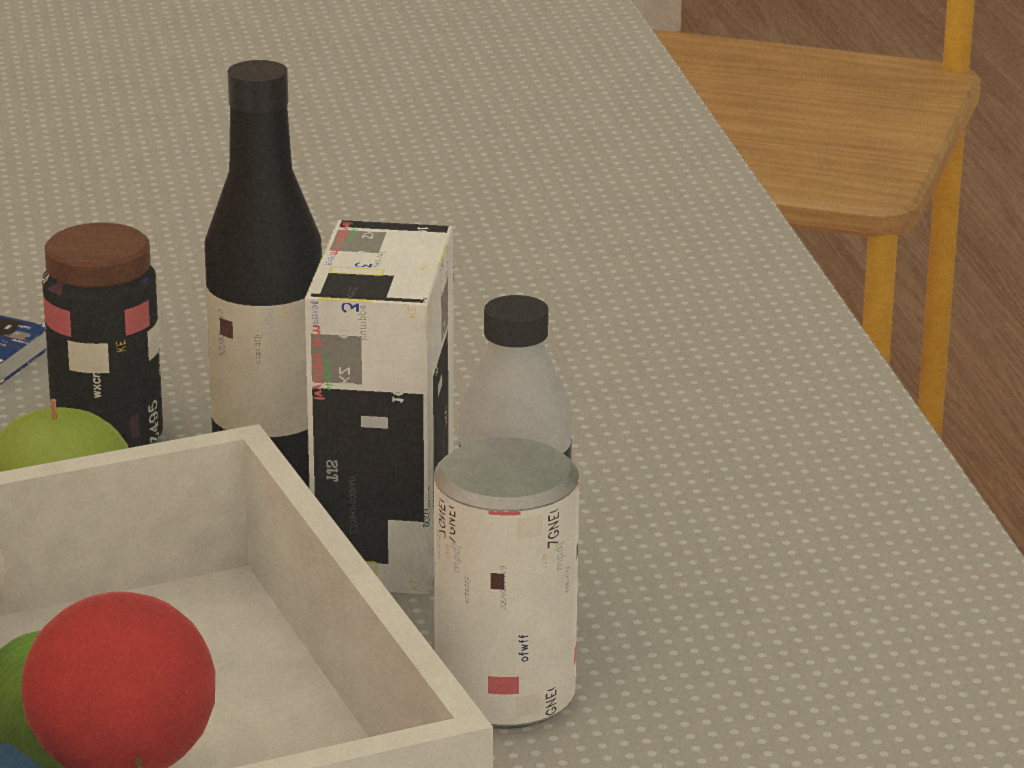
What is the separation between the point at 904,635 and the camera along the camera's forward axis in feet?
5.024

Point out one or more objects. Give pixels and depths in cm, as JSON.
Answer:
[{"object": "box", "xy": [382, 390], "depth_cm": 151.4}, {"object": "jar", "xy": [104, 327], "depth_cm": 164.8}]

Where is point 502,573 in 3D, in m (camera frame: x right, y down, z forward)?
(-0.004, 0.085, 1.413)

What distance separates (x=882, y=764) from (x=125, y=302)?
481 mm

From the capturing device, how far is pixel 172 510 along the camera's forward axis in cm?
155.1

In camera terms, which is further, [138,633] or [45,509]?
[45,509]

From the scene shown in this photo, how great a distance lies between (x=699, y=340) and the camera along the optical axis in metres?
1.826

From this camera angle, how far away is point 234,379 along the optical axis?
5.305 feet

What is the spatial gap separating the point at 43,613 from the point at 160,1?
89.6cm

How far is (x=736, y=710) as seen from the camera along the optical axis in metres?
1.470

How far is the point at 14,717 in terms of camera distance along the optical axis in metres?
1.380

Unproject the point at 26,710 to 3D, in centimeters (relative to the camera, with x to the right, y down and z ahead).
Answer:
(-20.6, 13.9, 133.4)

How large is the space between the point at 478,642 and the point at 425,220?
23.33 inches

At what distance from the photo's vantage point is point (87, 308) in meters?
1.643

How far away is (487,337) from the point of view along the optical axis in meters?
1.465

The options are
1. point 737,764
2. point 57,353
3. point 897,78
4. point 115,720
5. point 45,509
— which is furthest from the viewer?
point 897,78

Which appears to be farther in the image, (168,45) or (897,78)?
(897,78)

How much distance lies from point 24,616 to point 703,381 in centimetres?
43.8
